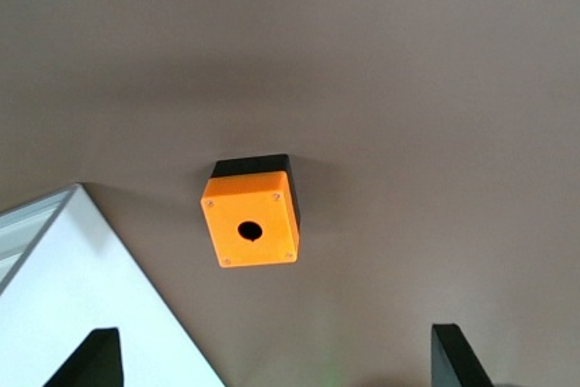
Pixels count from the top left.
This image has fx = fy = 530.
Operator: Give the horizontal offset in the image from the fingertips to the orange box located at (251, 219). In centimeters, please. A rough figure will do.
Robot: left: 4 centimeters
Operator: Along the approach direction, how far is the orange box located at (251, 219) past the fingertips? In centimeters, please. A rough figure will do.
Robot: 29 centimeters
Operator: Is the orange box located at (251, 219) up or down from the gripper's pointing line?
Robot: down
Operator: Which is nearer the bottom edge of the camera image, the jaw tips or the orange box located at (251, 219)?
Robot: the jaw tips
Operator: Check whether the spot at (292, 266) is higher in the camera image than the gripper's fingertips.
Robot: yes
